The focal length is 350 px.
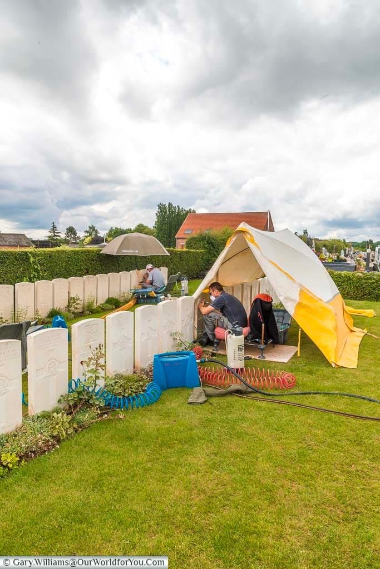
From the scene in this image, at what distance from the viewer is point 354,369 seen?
6055mm

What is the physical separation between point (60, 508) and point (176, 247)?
5568 cm

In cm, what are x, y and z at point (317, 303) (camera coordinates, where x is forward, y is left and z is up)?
(641, -235, -35)

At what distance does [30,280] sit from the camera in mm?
11312

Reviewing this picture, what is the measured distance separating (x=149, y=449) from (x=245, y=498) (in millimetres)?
1093

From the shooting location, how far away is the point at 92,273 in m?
13.9

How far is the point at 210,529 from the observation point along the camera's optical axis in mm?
2492

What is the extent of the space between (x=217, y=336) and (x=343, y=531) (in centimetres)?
447

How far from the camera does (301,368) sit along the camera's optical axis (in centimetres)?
613

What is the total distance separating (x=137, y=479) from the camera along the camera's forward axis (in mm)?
3033

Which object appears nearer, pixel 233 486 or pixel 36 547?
pixel 36 547

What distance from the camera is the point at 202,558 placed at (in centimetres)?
226

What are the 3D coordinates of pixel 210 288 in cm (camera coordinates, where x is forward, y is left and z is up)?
(691, -40, -7)

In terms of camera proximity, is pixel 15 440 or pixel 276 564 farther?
pixel 15 440

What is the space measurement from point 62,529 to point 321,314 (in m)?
5.21

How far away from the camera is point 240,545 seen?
2.36 m

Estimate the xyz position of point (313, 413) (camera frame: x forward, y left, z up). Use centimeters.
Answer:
(432, -154, -161)

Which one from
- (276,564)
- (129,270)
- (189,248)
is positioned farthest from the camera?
(189,248)

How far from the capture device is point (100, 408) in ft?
14.0

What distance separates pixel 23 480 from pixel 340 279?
1538 cm

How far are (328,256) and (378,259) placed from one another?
12.5 meters

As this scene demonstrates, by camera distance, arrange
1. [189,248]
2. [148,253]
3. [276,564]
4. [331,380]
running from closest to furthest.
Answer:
[276,564], [331,380], [148,253], [189,248]

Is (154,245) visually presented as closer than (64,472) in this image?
No
